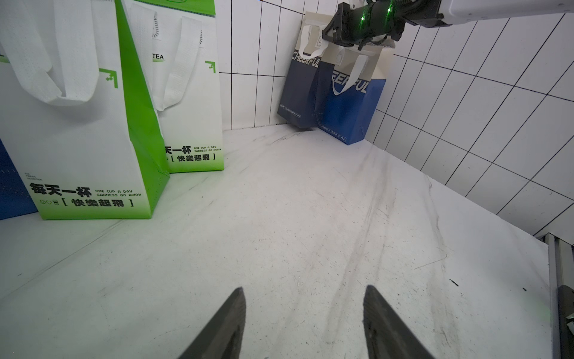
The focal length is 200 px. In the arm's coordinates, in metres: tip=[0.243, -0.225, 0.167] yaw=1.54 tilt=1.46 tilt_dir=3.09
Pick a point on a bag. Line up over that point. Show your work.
Bag: pixel (172, 27)
Where the gripper would land: below the picture
Error right in the picture ≈ -0.191 m
Error up in the picture ≈ 0.287 m
Picture right, in the arm's axes = (cos(yaw), sin(yaw)) = (cos(1.54), sin(1.54)) = (0.031, 1.000)
Picture up, in the arm's axes = (-sin(yaw), cos(yaw)) = (-1.000, 0.031)
Move = error right × picture right + error up × picture up = -0.191 × (0.031, 1.000) + 0.287 × (-1.000, 0.031) = (-0.293, -0.182) m
Goal = tip + move = (0.243, -0.225) + (-0.293, -0.182) = (-0.050, -0.407) m
Distance to move = √((-0.293)² + (-0.182)²) = 0.345 m
Lined up before moving (within 0.02 m)? 0.345 ≥ 0.02, so no
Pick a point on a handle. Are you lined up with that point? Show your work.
Handle: pixel (76, 41)
Where the gripper would land: below the picture
Error right in the picture ≈ -0.205 m
Error up in the picture ≈ 0.153 m
Picture right, in the arm's axes = (cos(yaw), sin(yaw)) = (cos(1.54), sin(1.54)) = (0.031, 1.000)
Picture up, in the arm's axes = (-sin(yaw), cos(yaw)) = (-1.000, 0.031)
Move = error right × picture right + error up × picture up = -0.205 × (0.031, 1.000) + 0.153 × (-1.000, 0.031) = (-0.159, -0.200) m
Goal = tip + move = (0.243, -0.225) + (-0.159, -0.200) = (0.084, -0.425) m
Distance to move = √((-0.159)² + (-0.200)²) = 0.256 m
Lined up (within 0.02 m)? 0.256 ≥ 0.02, so no
